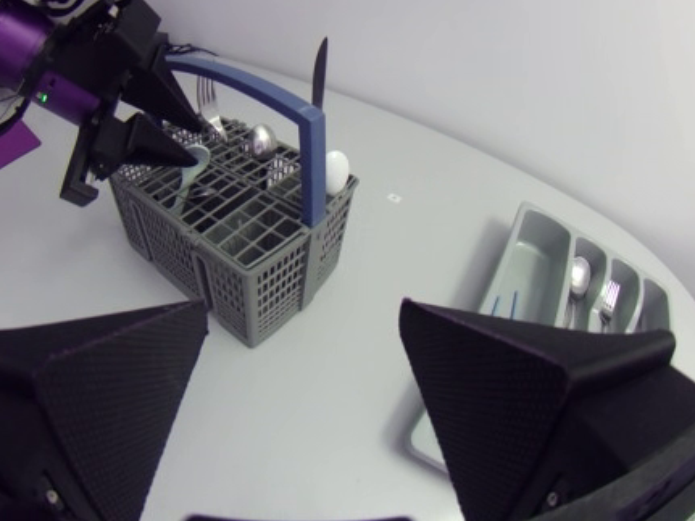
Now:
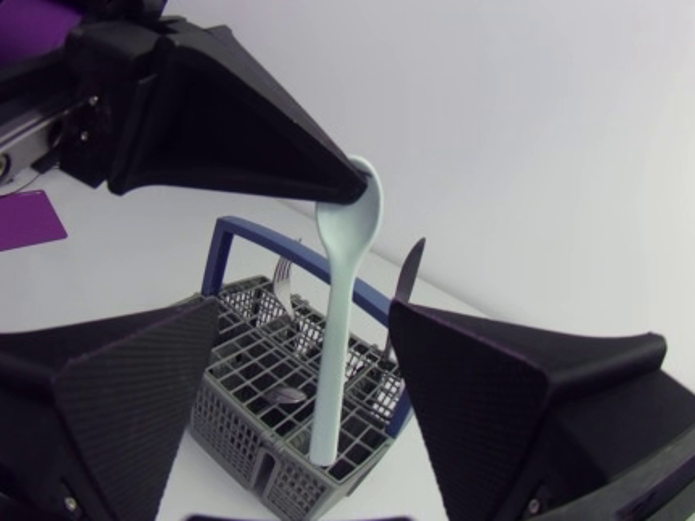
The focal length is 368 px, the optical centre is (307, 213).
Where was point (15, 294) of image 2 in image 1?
[3, 203]
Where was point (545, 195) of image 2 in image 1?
[498, 11]
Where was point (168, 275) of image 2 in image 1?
hidden
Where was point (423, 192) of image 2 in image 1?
[374, 22]
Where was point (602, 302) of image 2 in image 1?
[577, 120]
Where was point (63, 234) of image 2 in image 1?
[37, 143]
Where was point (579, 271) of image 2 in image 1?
[547, 87]
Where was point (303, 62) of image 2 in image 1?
out of view
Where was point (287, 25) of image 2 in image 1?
out of view
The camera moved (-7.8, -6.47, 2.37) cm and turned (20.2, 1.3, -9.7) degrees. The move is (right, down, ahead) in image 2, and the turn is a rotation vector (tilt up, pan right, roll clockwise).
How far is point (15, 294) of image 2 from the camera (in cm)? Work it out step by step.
Same point in image 1: (3, 203)
Lens distortion: too large to triangulate
Depth ≈ 39.6 cm
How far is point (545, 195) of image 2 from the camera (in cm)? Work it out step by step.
Same point in image 1: (498, 11)
Lens distortion: too large to triangulate
Depth ≈ 57.6 cm
